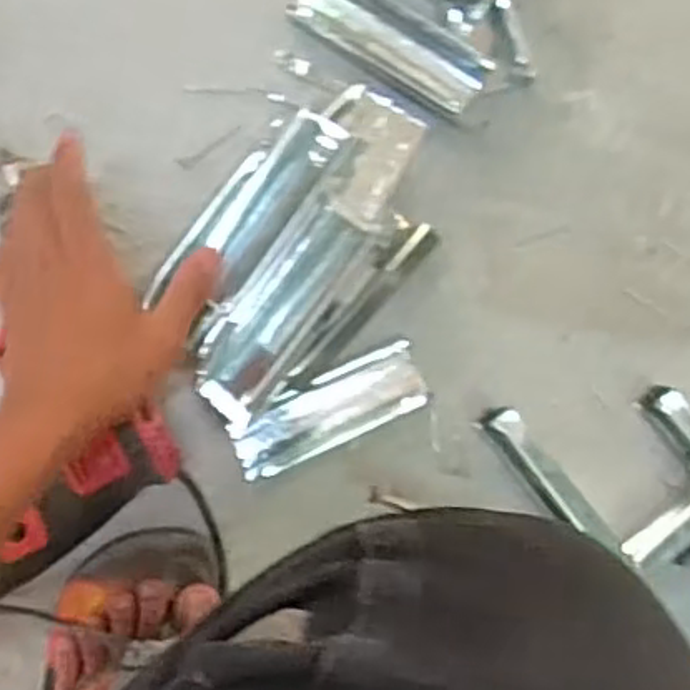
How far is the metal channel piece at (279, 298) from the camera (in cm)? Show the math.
Edge pixels: (357, 213), (213, 406)
Actual span ≈ 15.5 cm
Span in pixels = √((357 − 213)² + (406 − 213)²) = 241 px
Focal length ≈ 970 px
Depth = focal length × actual span ÷ span in pixels = 970 × 15.5 ÷ 241 = 62.4 cm
